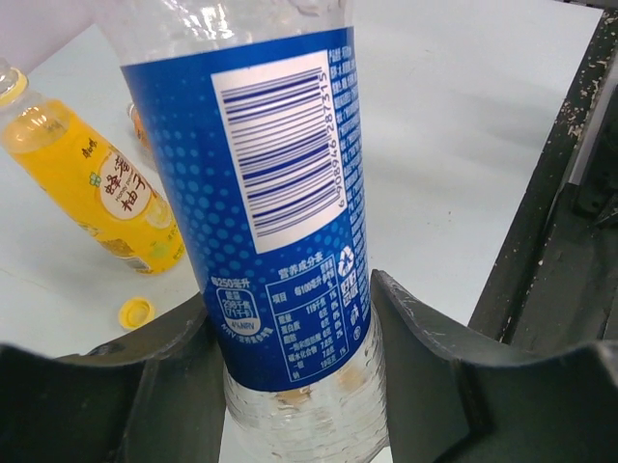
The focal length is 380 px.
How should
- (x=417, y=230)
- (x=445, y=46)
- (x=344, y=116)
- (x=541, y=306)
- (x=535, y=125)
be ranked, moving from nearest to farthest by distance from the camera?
(x=344, y=116) < (x=541, y=306) < (x=417, y=230) < (x=535, y=125) < (x=445, y=46)

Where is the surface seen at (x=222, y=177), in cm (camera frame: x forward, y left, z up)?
(7.8, 1.9, 1.2)

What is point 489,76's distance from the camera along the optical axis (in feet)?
1.498

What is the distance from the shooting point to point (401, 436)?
10.4 centimetres

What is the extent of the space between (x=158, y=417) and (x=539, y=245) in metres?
0.366

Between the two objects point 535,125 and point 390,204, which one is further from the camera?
point 535,125

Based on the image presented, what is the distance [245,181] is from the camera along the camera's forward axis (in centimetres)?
7.9

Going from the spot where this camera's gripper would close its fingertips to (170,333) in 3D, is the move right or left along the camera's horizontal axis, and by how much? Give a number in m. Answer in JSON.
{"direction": "left", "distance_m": 0.031}

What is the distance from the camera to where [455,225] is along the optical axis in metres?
0.365

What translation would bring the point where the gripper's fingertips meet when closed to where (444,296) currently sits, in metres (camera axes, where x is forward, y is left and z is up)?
(0.182, -0.118, -0.037)

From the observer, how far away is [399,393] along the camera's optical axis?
0.346ft

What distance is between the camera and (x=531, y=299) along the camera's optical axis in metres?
0.318

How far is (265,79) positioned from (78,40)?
70.2cm

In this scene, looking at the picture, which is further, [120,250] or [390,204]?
[390,204]

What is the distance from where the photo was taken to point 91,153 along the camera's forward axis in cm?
26.0

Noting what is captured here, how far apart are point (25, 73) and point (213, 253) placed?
2.264 feet

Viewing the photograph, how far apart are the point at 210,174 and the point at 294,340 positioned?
1.85 inches

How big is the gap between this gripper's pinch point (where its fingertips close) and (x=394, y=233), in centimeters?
23.3

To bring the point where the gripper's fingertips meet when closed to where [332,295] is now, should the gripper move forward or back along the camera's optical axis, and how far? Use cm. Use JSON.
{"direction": "back", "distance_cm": 5.2}

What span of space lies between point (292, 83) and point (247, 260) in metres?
0.040

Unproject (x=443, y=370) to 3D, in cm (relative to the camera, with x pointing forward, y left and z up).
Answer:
(6.9, -2.4, -2.5)

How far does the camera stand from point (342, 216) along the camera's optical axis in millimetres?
93

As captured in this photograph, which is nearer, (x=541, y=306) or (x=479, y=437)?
(x=479, y=437)

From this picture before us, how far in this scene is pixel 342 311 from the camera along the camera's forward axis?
0.332 feet

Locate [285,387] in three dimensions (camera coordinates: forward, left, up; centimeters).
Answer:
(10.3, 0.7, -4.2)

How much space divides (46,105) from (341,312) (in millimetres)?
243

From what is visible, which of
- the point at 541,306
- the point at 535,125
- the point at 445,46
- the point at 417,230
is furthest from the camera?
the point at 445,46
